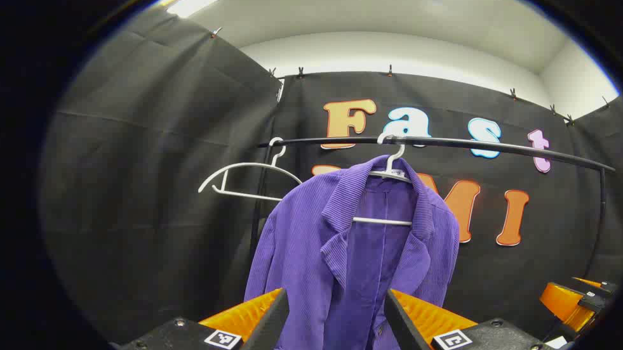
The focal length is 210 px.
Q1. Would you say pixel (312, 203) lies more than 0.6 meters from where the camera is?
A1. no

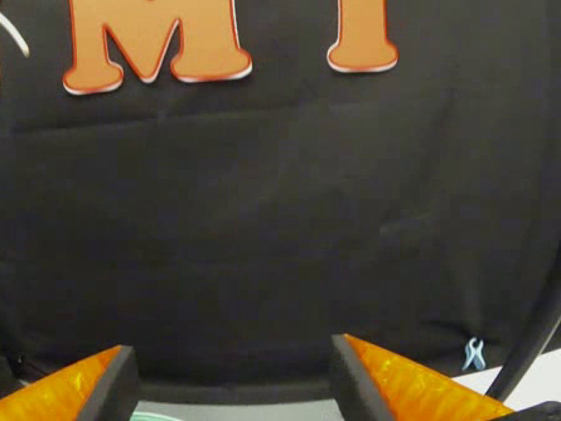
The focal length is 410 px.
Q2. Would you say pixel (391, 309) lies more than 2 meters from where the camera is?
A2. no

